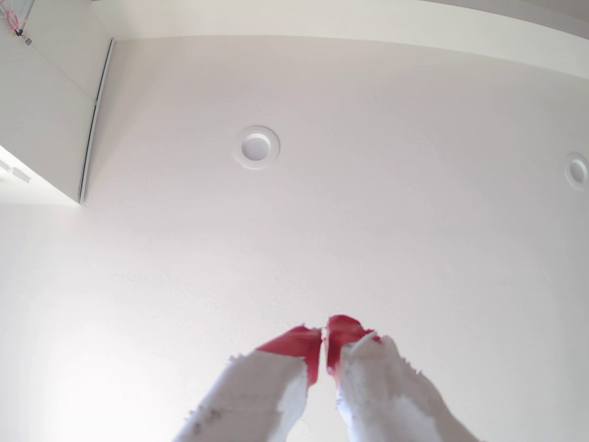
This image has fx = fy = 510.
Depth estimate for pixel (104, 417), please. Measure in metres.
It's about 1.531 metres away.
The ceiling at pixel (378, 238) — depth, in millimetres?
Approximately 1663 millimetres.
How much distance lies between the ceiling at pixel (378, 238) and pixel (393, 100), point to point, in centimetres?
Estimated: 52.5 centimetres.
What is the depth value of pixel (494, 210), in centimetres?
It's roughly 168.4 centimetres from the lens.
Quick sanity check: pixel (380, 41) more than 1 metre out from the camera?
Yes.
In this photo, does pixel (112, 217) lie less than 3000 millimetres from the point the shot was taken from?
Yes.
